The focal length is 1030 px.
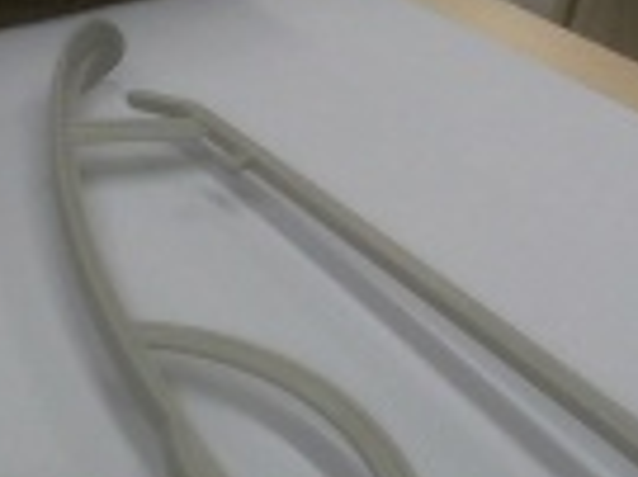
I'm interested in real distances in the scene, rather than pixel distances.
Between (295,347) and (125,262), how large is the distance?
61 mm

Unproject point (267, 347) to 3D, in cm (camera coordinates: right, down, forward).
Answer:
(-1.5, 3.1, 29.1)

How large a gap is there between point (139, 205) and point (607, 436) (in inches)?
6.42

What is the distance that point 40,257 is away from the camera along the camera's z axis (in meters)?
0.309

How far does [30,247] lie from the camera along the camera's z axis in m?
0.312

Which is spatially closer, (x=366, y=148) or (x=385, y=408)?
(x=385, y=408)

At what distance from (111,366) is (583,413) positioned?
0.423 feet

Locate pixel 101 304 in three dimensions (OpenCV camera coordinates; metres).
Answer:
(-0.061, 0.019, 0.282)

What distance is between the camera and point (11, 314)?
28.5 centimetres

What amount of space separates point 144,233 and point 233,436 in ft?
0.304

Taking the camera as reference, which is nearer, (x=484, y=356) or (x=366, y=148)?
(x=484, y=356)

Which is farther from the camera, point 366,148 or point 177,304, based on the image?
point 366,148

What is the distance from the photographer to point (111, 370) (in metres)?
0.271

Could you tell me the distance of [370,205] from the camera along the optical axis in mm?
362

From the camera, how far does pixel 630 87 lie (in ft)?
1.703

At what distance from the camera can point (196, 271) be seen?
315 mm

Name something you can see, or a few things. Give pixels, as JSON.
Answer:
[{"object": "hanger", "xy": [267, 432]}]

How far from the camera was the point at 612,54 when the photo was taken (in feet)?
1.817
